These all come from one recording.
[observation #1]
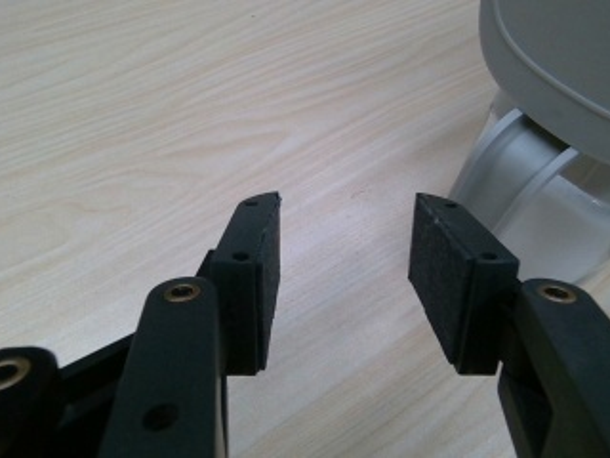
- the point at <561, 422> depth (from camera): 0.055 meters
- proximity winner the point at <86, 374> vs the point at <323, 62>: The point at <86, 374>
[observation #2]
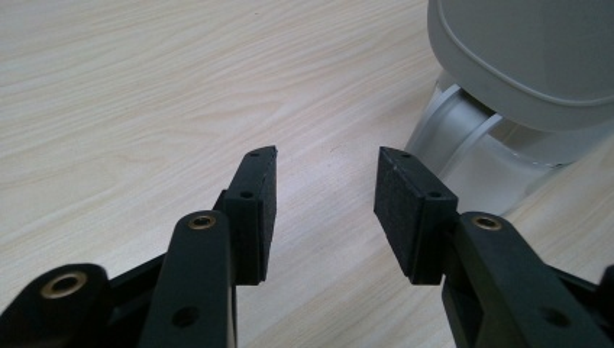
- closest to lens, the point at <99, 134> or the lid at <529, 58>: The lid at <529, 58>
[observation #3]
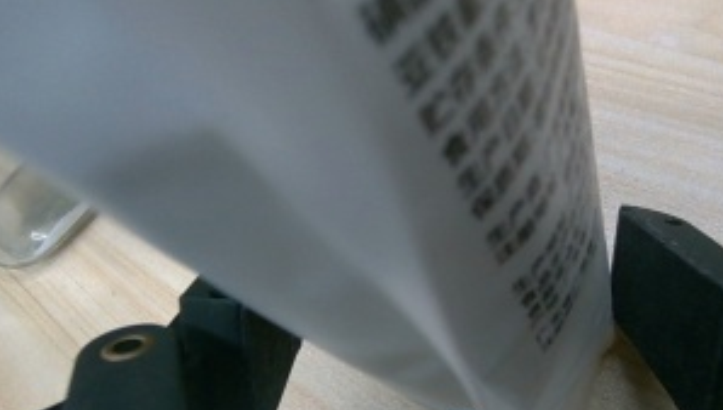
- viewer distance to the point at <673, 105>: 0.125 meters
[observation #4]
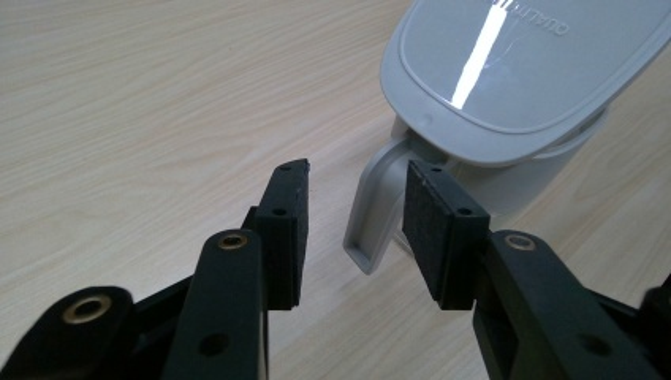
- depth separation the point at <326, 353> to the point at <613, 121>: 0.122 meters
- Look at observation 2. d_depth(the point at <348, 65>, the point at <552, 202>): 0.071 meters
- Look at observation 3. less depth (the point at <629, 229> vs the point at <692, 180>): The point at <629, 229>
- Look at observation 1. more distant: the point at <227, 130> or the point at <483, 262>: The point at <227, 130>
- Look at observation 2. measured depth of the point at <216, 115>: 0.235 meters
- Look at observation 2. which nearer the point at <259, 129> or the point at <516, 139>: The point at <516, 139>
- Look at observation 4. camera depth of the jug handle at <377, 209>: 0.150 meters
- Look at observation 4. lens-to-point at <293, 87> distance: 0.300 meters
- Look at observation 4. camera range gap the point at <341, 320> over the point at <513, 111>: 0.067 meters
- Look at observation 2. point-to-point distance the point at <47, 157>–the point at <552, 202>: 0.334 meters
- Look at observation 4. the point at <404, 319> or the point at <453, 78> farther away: The point at <404, 319>
